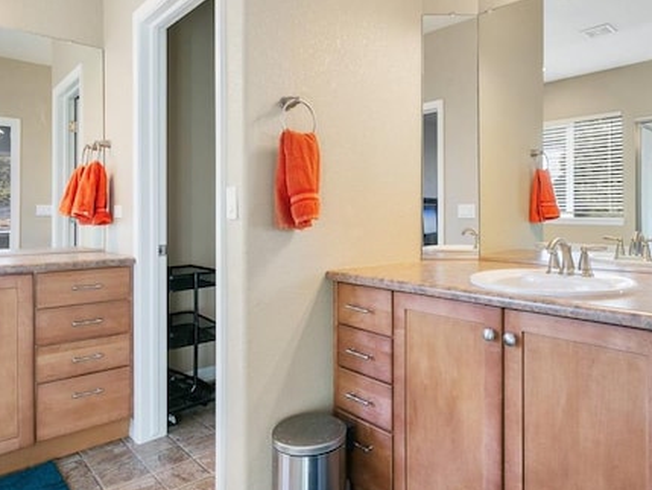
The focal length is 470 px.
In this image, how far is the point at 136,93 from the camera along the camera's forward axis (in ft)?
7.96

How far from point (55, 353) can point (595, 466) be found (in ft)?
7.39

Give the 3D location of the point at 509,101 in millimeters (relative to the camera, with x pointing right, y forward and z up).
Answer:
(845, 2024, 660)

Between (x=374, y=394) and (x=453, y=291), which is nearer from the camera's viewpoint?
(x=453, y=291)

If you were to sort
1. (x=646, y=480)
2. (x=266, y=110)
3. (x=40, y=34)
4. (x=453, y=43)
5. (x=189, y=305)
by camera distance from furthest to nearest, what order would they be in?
(x=189, y=305) > (x=40, y=34) > (x=453, y=43) > (x=266, y=110) > (x=646, y=480)

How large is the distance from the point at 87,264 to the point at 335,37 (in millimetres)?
1576

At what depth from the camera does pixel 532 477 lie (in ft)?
3.95

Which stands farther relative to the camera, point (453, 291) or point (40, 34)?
point (40, 34)

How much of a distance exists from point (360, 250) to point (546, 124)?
95 cm

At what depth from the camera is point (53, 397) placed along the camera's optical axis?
7.69ft

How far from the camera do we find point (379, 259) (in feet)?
6.54

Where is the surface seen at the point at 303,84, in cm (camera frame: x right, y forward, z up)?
(-8, 174, 60)

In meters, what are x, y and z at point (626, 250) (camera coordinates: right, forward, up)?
(1.15, 1.65, -0.02)

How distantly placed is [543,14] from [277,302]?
1.59 metres

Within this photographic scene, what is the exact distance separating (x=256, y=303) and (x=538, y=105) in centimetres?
142

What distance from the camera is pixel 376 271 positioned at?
1804 mm

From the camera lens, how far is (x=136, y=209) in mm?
2468

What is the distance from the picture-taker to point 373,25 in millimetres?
1944

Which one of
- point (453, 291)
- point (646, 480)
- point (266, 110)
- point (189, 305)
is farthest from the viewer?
point (189, 305)

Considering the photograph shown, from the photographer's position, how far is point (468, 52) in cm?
212

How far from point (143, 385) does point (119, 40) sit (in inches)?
71.8

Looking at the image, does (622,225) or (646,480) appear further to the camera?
(622,225)

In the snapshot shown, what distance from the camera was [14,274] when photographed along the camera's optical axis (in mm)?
2224
